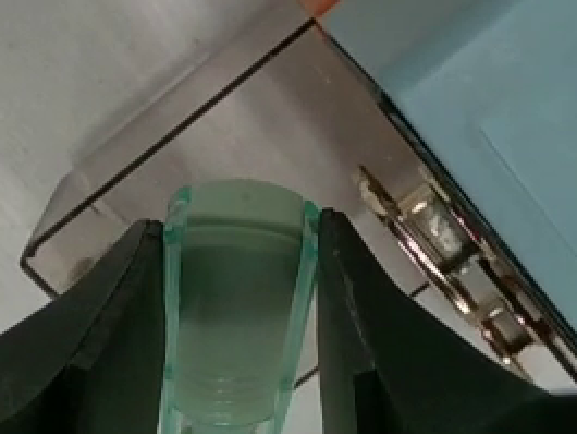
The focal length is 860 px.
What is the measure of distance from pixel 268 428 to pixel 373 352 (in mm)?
83

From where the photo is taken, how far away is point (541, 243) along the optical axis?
0.146m

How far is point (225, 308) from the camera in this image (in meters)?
0.147

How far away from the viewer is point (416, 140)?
141 millimetres

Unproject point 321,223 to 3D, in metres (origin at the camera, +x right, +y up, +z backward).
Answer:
(0.005, -0.001, -0.139)

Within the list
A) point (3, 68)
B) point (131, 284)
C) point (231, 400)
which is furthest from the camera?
point (3, 68)

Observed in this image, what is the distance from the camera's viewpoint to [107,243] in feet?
0.951

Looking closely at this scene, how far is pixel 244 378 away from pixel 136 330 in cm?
5.4

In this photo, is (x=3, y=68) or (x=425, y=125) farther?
(x=3, y=68)

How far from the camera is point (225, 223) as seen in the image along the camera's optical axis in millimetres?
140

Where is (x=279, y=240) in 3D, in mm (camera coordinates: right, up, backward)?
(-1, -4, -141)

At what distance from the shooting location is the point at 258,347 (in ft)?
0.498

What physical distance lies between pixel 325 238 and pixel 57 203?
17.6 cm

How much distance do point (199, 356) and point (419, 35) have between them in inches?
2.61

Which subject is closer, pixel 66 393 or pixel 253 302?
pixel 66 393

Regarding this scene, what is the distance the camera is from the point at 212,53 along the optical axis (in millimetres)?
275

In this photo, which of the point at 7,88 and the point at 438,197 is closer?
the point at 438,197

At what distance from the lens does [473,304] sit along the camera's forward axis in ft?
0.885

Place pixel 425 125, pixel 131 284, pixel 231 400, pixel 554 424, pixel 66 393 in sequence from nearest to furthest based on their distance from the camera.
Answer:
pixel 554 424 → pixel 66 393 → pixel 131 284 → pixel 425 125 → pixel 231 400

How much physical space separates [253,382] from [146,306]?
0.050 m

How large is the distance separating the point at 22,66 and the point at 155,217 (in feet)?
0.215

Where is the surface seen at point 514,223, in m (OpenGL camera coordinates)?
(0.037, -0.001, -0.144)

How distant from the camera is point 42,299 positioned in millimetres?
299
